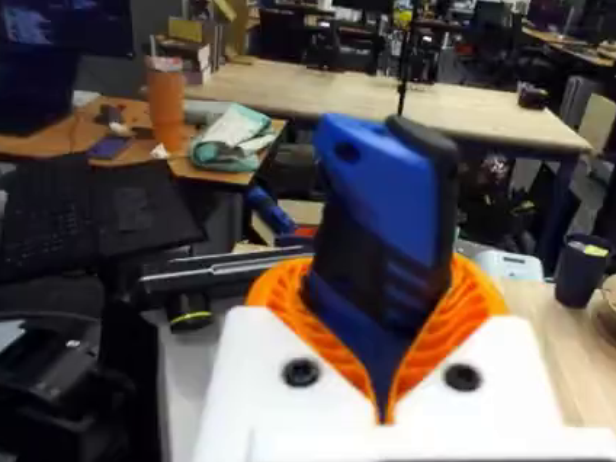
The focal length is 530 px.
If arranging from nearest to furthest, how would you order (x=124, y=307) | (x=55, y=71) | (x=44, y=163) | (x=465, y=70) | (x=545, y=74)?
(x=124, y=307) < (x=44, y=163) < (x=55, y=71) < (x=545, y=74) < (x=465, y=70)

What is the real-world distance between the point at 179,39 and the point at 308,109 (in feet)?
2.230

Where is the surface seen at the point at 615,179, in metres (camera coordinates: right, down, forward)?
(1.099, -0.185, 1.791)

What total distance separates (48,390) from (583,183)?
4.085 m

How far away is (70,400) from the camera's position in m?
0.342

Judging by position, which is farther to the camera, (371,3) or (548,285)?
(371,3)

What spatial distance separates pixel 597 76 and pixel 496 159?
9.318 feet

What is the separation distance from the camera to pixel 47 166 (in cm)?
112.3

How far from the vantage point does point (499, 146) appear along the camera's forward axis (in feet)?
7.041

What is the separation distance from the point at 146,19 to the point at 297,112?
4.537ft

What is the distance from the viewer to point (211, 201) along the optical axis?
1610 millimetres

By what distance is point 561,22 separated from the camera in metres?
5.622

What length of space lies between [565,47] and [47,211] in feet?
17.403

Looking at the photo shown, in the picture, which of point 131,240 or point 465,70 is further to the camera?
point 465,70

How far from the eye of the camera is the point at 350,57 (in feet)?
12.447

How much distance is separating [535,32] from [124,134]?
539.0 cm

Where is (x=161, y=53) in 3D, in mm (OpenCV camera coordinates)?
(-611, -756, 2336)

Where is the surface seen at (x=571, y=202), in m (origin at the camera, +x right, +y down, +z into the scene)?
(1.117, -0.121, 2.142)

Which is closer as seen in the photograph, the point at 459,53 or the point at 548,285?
the point at 548,285

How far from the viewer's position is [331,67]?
3.071 m

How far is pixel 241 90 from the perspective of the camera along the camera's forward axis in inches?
96.66

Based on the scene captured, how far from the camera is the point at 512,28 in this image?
5.676 metres

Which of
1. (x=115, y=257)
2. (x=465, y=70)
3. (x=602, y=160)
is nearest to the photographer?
(x=115, y=257)
